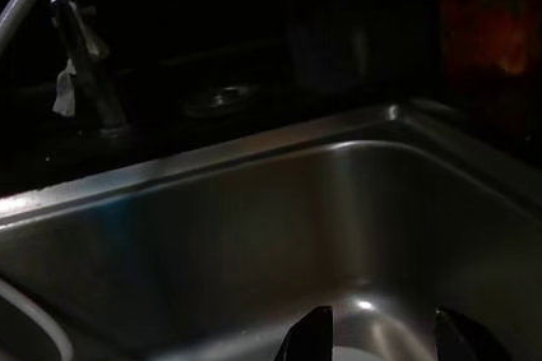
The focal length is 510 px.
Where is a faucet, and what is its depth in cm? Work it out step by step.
Location: (84, 47)
Endpoints: (69, 58), (103, 45)
Span in the image = √((103 - 69)² + (58 - 45)²) = 36 px
True span ≈ 3.1 cm
Distance = focal length · true span / span in the image = 510 · 3.1 / 36 = 43.9 cm
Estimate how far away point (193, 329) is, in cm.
49.8
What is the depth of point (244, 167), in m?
0.455
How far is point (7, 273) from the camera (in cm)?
42.6
